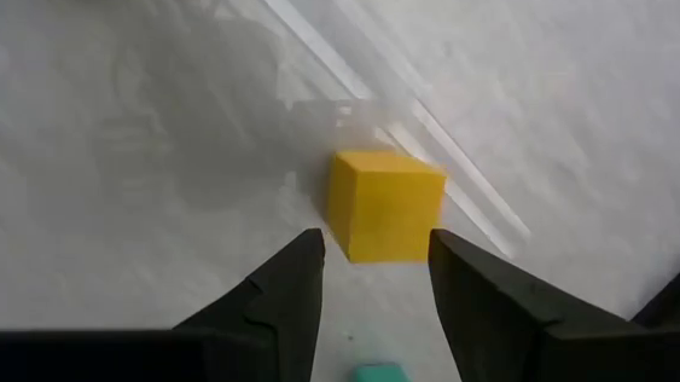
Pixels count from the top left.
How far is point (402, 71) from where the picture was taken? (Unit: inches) 5.7in.
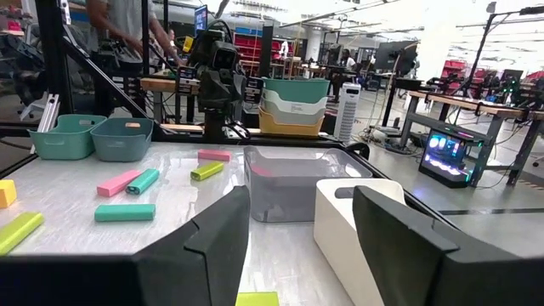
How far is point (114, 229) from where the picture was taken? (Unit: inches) 14.3in.
